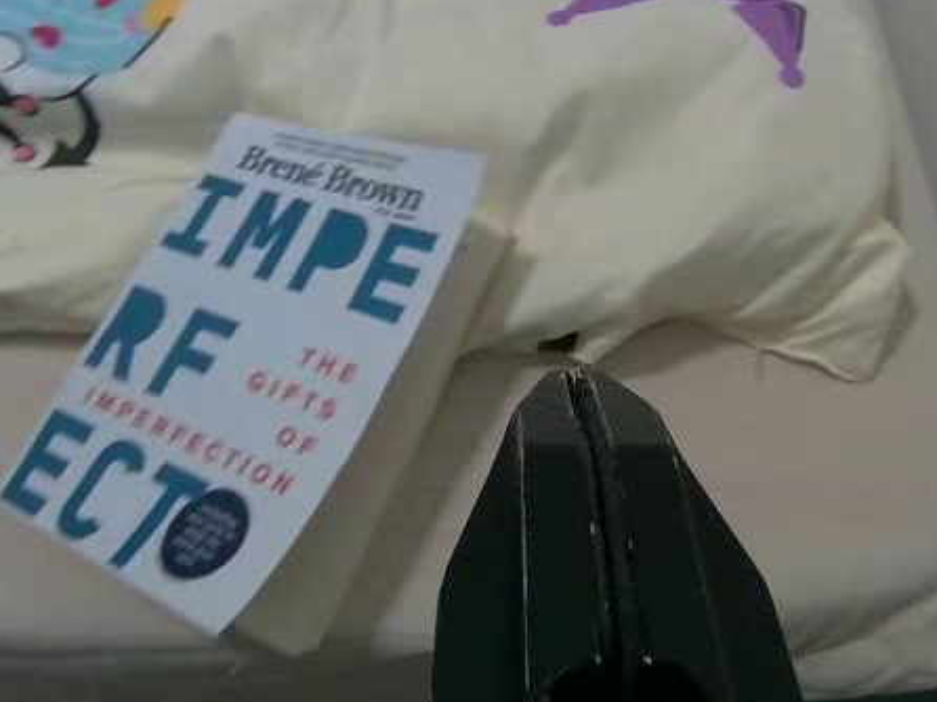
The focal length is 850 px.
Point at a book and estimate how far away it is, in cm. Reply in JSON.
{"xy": [213, 410], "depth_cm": 31.8}
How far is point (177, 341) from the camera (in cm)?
33.8
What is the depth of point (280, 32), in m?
0.402
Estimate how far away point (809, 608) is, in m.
0.359
